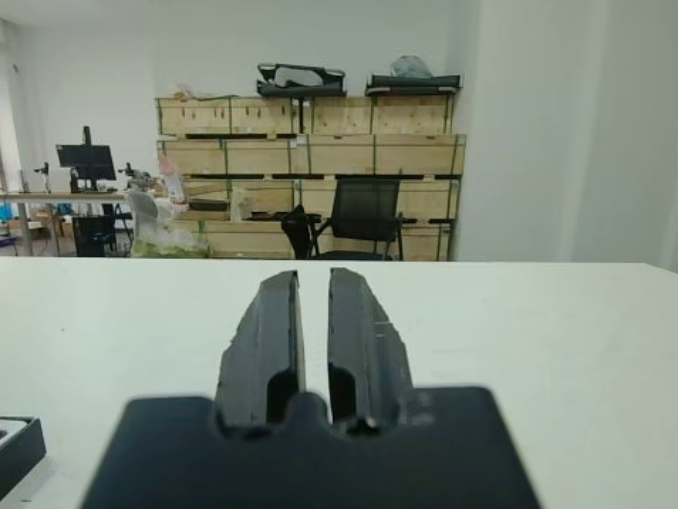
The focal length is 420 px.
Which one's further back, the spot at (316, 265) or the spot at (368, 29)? the spot at (368, 29)
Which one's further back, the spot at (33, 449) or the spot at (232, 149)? the spot at (232, 149)
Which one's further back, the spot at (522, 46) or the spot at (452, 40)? the spot at (452, 40)
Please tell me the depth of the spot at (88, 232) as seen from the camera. 3.7 m
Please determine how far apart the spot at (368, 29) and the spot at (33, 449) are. 3.3 m
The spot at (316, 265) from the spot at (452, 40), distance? 2.8 m
